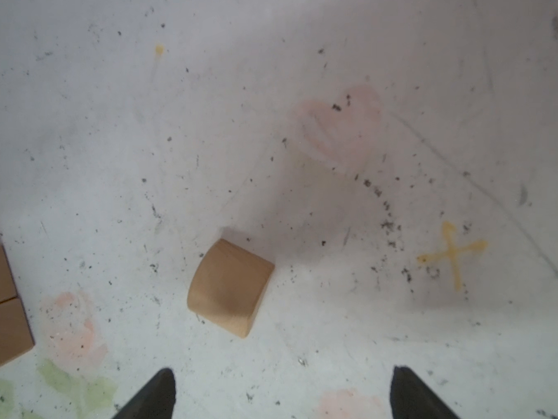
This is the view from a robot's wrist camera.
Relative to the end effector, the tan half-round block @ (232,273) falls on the left.
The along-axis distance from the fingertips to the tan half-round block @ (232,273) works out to 1.4 inches.
